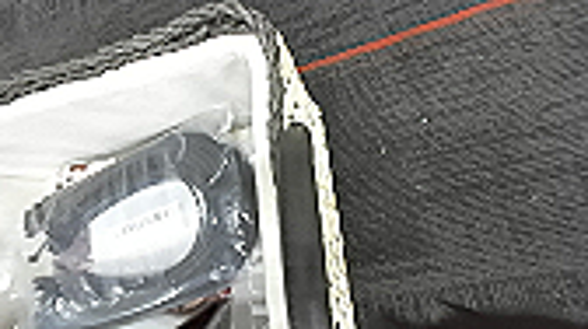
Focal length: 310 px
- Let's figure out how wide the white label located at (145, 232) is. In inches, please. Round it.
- Somewhere near 3 inches.
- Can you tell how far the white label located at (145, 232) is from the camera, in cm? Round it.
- The white label located at (145, 232) sits about 29 centimeters away.
